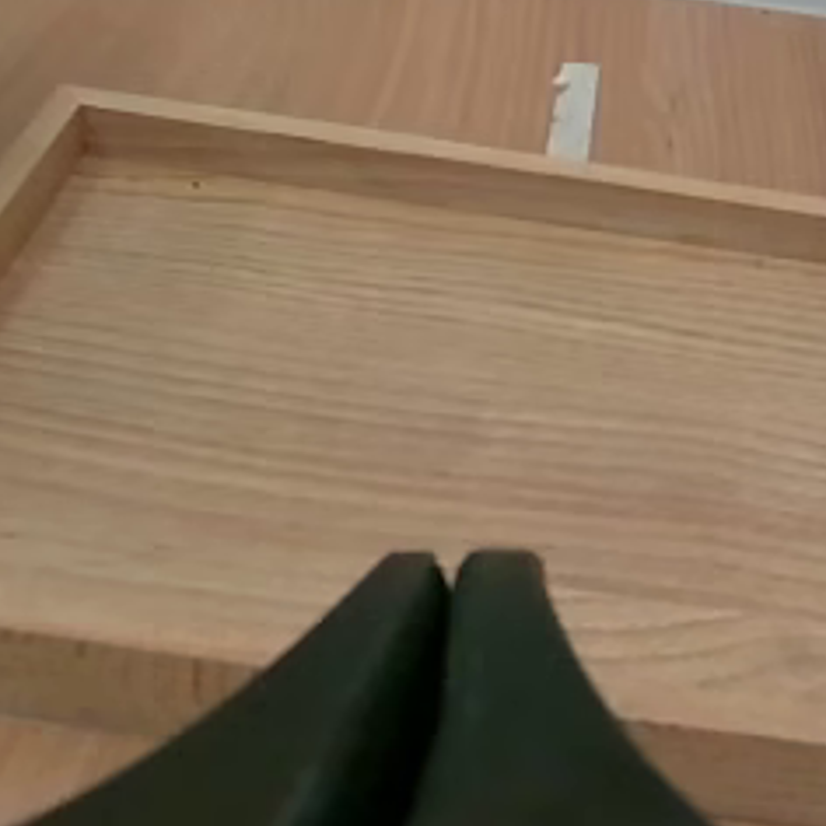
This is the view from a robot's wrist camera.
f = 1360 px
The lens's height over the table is 21.4 cm.
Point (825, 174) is 0.0 cm above the table.
